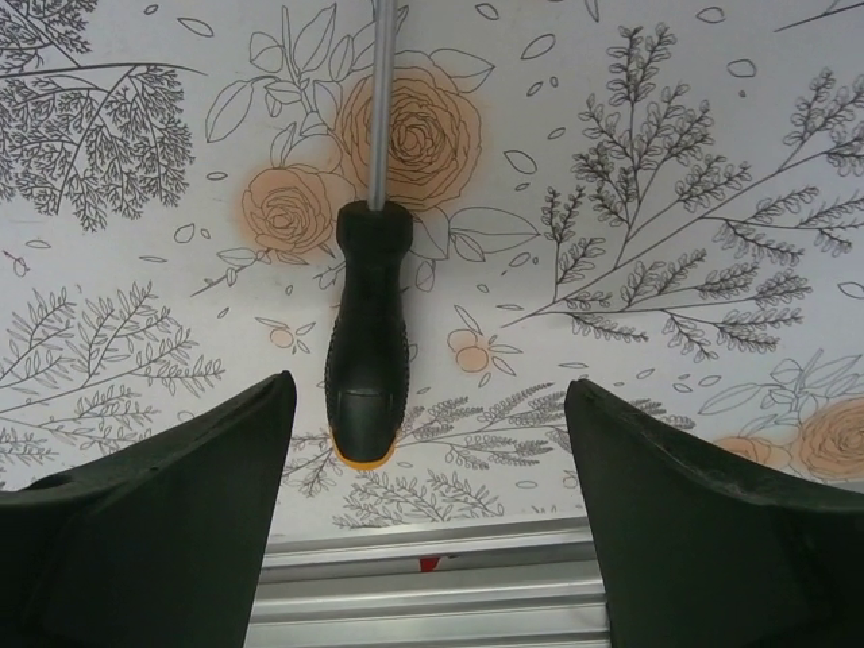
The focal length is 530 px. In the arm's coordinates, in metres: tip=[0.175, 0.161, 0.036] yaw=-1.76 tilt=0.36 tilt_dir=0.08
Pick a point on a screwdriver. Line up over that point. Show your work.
Screwdriver: pixel (367, 357)
Where the gripper would land: (437, 340)
Gap right in the picture: about -0.018 m
Gap up in the picture: about 0.007 m (measured in the arm's xy plane; from this camera angle, the point appears below the landing spot)
Picture right, in the arm's axes = (cos(yaw), sin(yaw)) = (cos(-1.76), sin(-1.76)) = (-0.188, -0.982)
Picture up, in the arm's axes = (-sin(yaw), cos(yaw)) = (0.982, -0.188)
Move = gap right * picture right + gap up * picture up = -0.018 * (-0.188, -0.982) + 0.007 * (0.982, -0.188) = (0.010, 0.016) m
Goal = tip + move = (0.175, 0.161) + (0.010, 0.016) = (0.185, 0.177) m
Length of the move = sqrt(0.010^2 + 0.016^2) = 0.019 m
Already lined up (within 0.02 m)? 0.019 < 0.02, so yes
